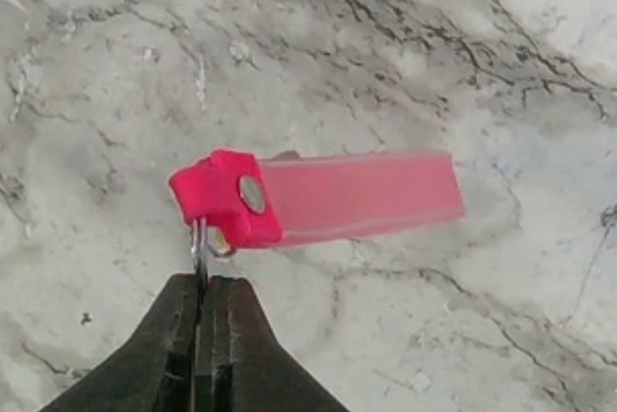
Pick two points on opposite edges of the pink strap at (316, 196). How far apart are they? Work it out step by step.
True size ≈ 1.7 cm
Opposite edges: (316, 158), (316, 241)
Apparent size = 241 - 158 = 83 px
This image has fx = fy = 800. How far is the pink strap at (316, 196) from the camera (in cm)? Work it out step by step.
Depth = focal length × true size / apparent size = 800 × 1.7 / 83 = 16.4 cm
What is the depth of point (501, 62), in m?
0.25
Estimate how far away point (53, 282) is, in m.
0.32
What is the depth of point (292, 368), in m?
0.10
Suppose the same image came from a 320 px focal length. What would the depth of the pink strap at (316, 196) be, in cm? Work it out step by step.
Depth = focal length × true size / apparent size = 320 × 1.7 / 83 = 6.6 cm
